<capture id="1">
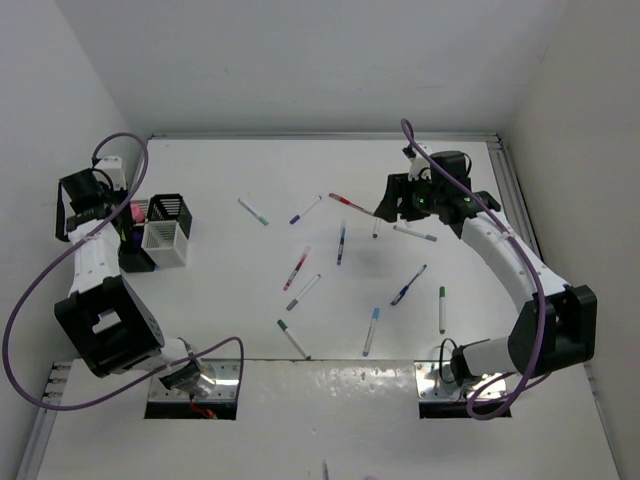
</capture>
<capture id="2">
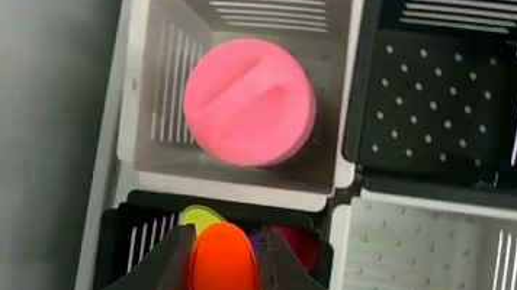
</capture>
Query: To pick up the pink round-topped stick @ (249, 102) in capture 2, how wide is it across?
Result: Around 4.2 centimetres.
